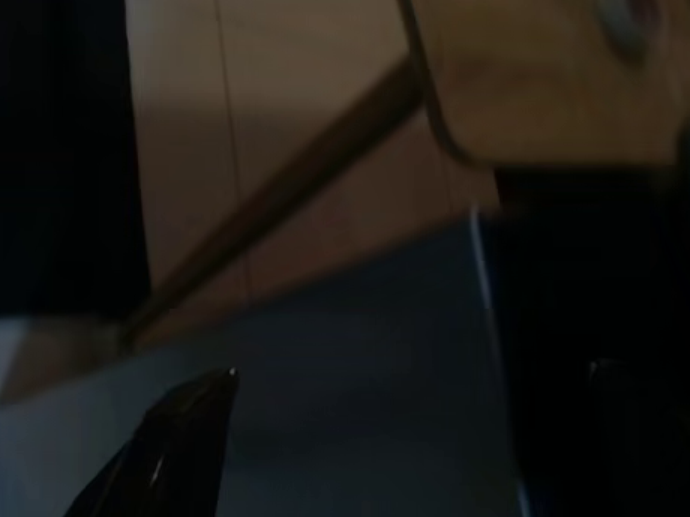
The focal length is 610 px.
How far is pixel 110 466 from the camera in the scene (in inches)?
3.32

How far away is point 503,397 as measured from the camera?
16.9 cm

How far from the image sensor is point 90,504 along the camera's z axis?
7.7 cm

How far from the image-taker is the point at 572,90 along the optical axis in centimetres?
49.5

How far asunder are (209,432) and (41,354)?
90.0cm

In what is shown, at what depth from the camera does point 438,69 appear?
39.6 cm

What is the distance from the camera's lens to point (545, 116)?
1.512 feet

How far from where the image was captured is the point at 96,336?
0.932 meters

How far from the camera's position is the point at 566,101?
48.6 centimetres

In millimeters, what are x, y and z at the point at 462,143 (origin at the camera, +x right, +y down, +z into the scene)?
(76, -75, 395)

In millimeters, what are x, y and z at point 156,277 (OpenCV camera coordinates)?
(-312, 33, 1017)

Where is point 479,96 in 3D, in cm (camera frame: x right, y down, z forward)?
(9.2, -11.1, 41.7)

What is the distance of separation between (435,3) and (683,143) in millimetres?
318

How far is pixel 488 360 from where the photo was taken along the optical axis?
0.575 feet
